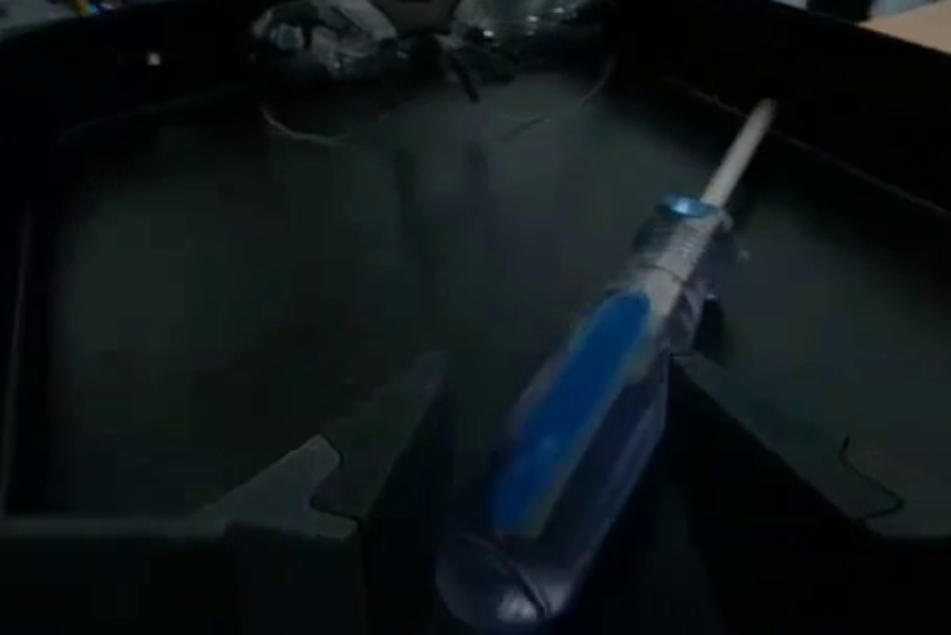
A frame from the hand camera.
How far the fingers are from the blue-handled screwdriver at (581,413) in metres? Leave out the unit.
0.008
